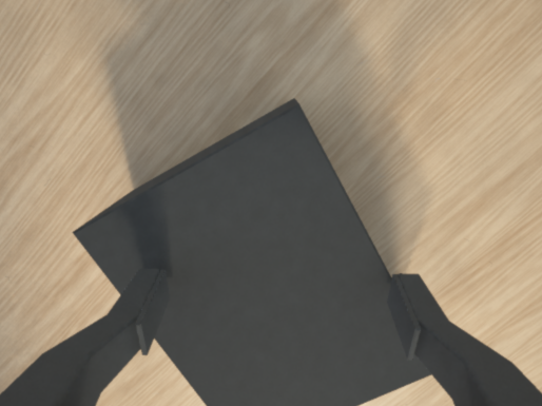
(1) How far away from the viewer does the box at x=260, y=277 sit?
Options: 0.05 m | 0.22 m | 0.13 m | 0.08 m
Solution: 0.13 m
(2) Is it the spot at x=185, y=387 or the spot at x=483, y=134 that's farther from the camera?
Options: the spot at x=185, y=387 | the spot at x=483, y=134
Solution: the spot at x=185, y=387
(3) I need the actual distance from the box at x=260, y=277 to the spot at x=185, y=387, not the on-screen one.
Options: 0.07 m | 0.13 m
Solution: 0.13 m
